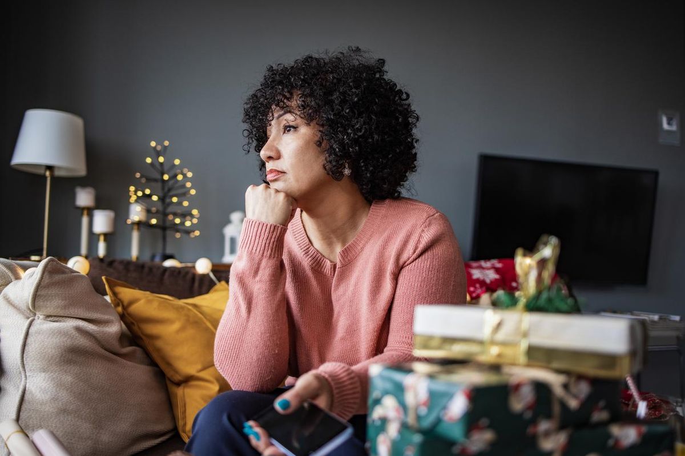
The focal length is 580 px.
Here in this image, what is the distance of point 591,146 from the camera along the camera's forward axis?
156 inches

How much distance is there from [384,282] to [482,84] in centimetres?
292

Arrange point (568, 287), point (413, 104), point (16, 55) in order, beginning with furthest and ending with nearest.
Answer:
point (413, 104) → point (16, 55) → point (568, 287)

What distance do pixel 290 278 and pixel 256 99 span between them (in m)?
0.48

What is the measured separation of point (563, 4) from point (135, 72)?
2809mm

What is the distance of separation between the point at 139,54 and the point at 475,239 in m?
2.22

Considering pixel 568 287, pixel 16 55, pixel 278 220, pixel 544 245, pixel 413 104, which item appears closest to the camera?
pixel 544 245

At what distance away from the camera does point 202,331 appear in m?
1.43

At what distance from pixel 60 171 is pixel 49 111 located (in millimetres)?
334

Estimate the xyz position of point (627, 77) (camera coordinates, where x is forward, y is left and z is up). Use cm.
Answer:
(405, -198, 104)

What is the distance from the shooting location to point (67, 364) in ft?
3.67

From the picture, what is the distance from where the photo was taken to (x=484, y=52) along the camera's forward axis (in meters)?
3.79

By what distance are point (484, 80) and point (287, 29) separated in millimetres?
1303

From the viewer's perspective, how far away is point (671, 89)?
4.13 metres

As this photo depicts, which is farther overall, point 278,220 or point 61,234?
point 61,234

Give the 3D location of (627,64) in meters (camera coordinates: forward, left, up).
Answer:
(4.05, -1.98, 1.14)

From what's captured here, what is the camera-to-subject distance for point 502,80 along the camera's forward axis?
380cm

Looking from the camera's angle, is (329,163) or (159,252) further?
(159,252)

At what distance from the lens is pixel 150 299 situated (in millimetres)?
1406

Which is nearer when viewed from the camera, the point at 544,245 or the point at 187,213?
the point at 544,245

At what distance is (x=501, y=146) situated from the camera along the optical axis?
3.79m

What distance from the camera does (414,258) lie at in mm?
1143

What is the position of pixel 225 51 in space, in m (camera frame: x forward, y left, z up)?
(3.37, 0.68, 1.02)
